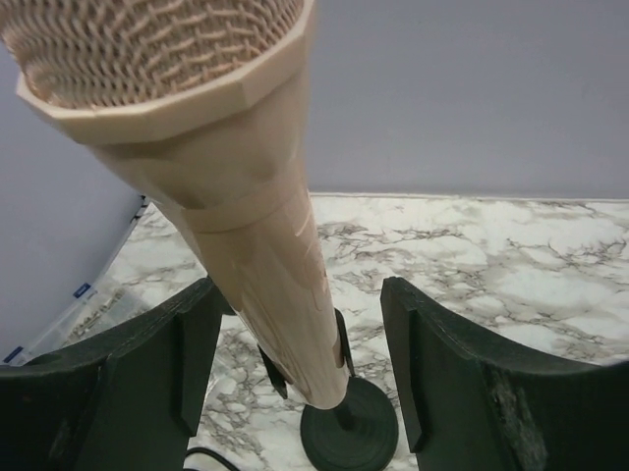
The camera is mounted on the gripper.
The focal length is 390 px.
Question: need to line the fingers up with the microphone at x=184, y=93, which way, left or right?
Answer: left

